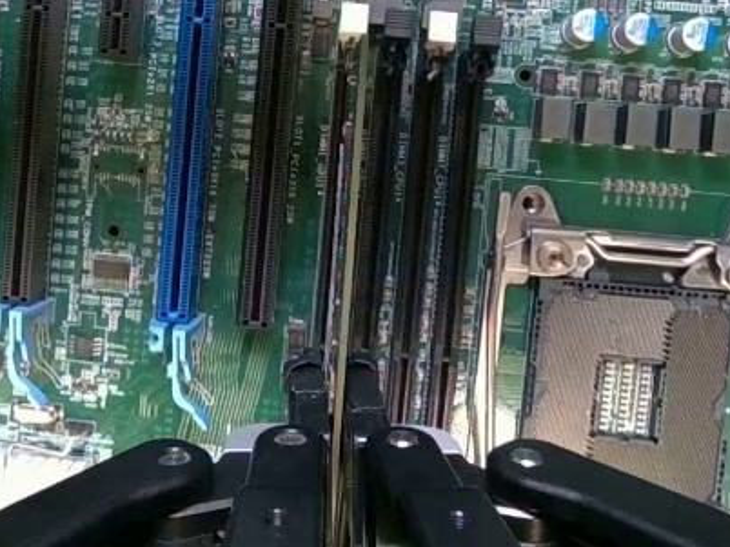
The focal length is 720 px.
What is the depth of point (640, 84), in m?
0.180
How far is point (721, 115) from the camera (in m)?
0.173
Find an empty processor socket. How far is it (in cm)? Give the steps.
Location: (631, 373)
Opposite edges: (533, 377), (719, 398)
Span in the image = √((719 - 533)² + (398 - 377)²) = 187 px
Real span ≈ 4.7 cm
Distance = focal length · real span / span in the image = 720 · 4.7 / 187 = 18.1 cm
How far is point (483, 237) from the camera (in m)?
0.183
